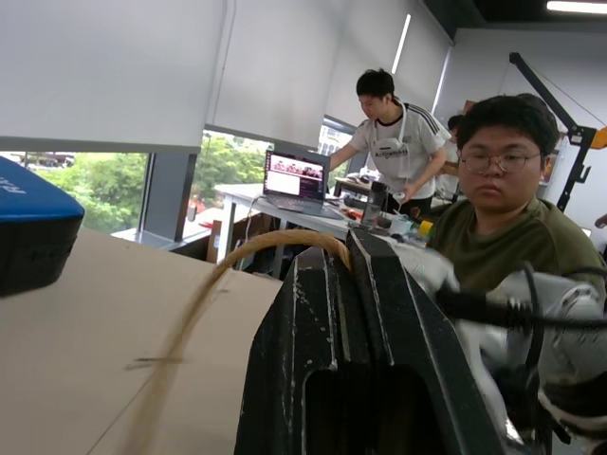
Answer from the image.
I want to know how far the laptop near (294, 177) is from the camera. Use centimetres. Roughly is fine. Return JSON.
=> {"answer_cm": 169}
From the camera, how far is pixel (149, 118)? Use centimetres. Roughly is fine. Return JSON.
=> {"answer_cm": 116}
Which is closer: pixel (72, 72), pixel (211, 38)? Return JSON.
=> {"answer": "pixel (72, 72)"}
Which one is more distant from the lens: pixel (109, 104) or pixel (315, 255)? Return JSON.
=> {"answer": "pixel (109, 104)"}
